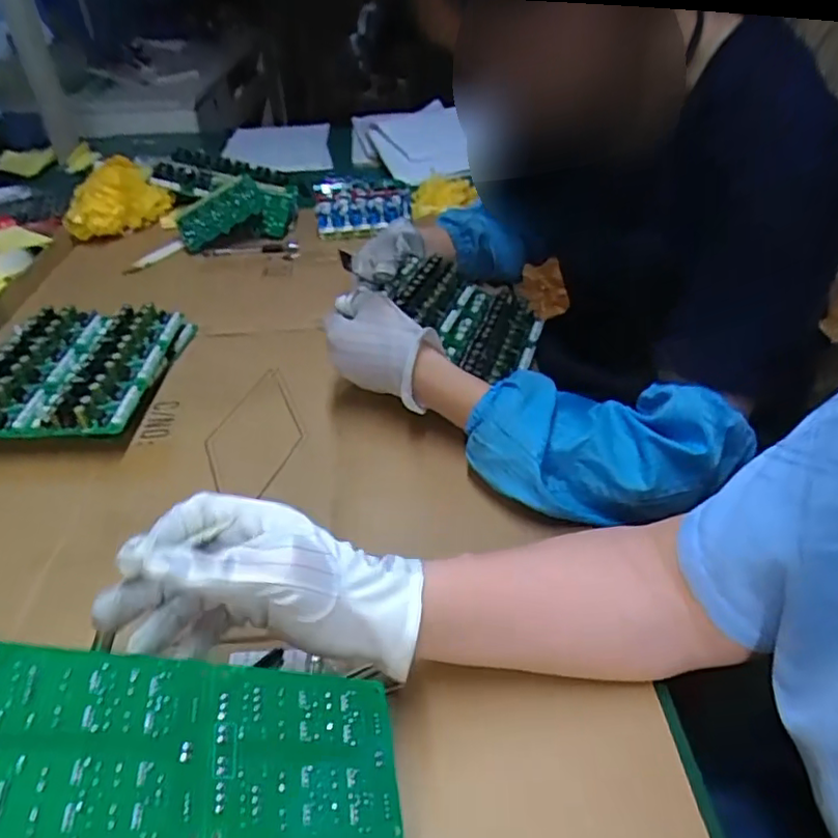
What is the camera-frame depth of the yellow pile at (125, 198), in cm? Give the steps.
Opposite edges: (143, 168), (74, 239)
True size parallel to the image plane: about 15.5 cm
Size in the image = sqrt((143 - 74)^2 + (239 - 168)^2) = 99 px
Focal length: about 630 px
Distance from the camera = focal length * true size / size in the image = 630 * 15.5 / 99 = 98.6 cm
